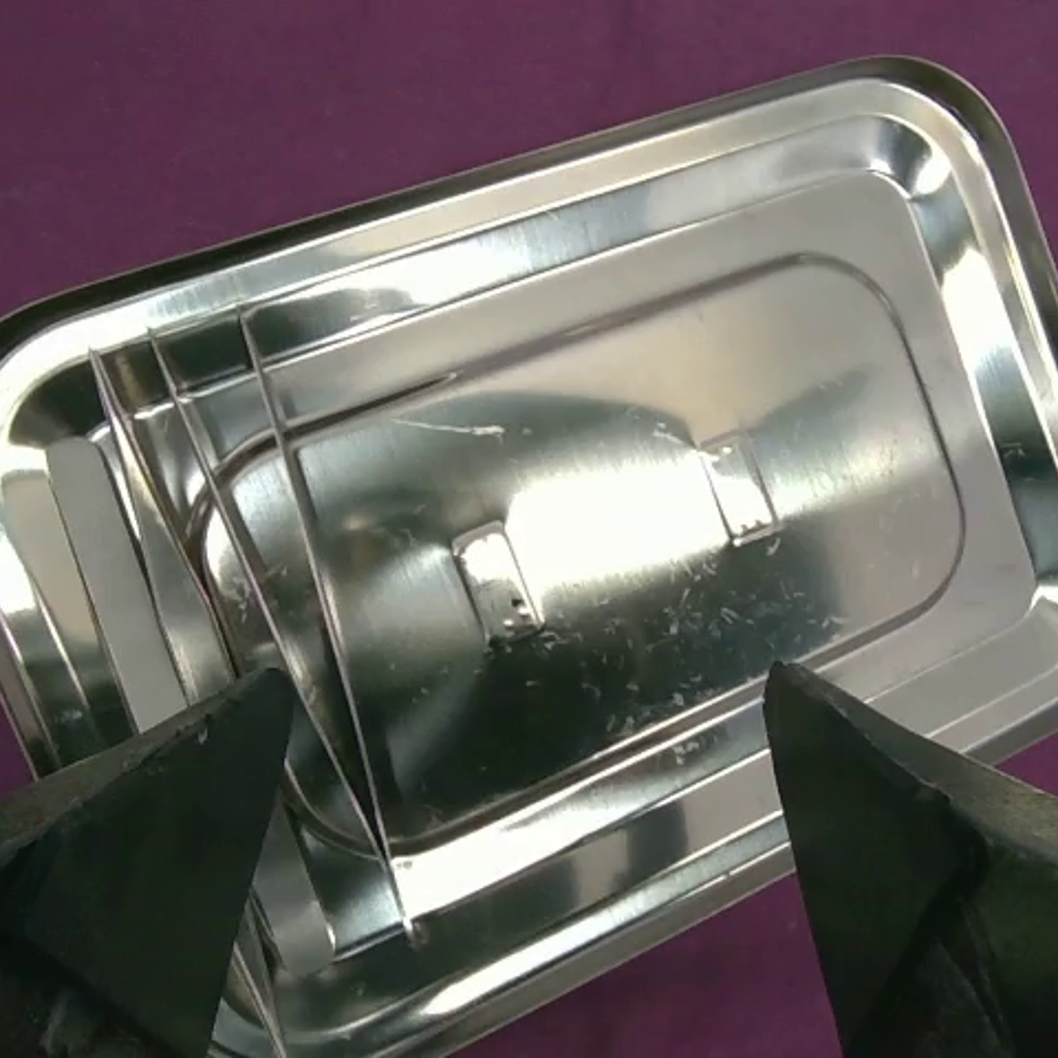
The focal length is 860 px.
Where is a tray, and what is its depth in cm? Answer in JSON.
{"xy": [521, 450], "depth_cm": 18.4}
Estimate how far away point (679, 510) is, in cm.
19.1
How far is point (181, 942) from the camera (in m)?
0.104
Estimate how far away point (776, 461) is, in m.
0.197
